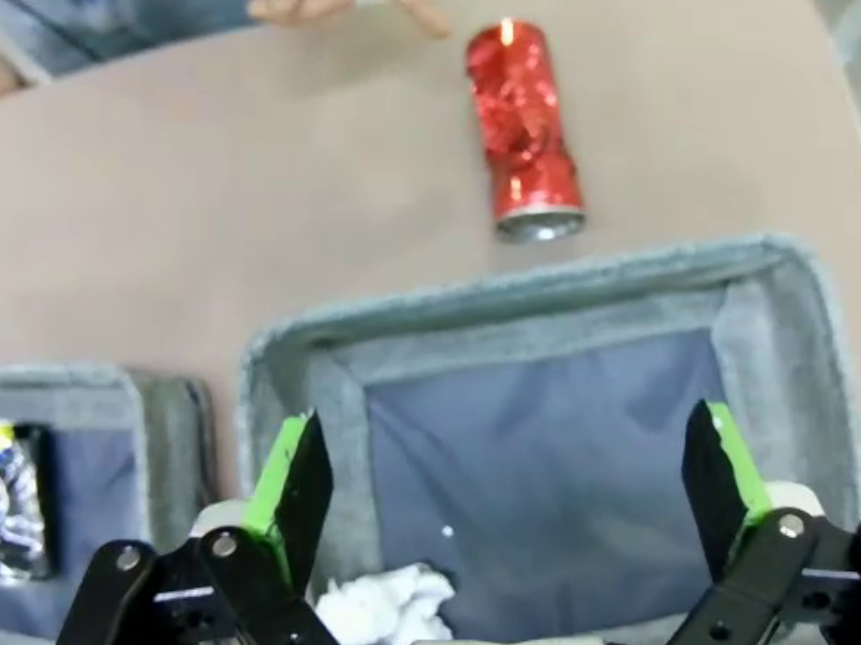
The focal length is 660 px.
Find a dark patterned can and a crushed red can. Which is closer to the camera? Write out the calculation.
Dark patterned can: pixel (6, 497), depth ~ 32.6 cm
Crushed red can: pixel (522, 131), depth ~ 36.1 cm
Compare the depths: 32.6 < 36.1
Closer to the camera: dark patterned can
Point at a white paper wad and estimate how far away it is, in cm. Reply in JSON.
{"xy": [386, 604], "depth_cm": 30.3}
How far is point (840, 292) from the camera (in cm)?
36.2
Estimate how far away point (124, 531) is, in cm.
35.7
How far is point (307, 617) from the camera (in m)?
0.088
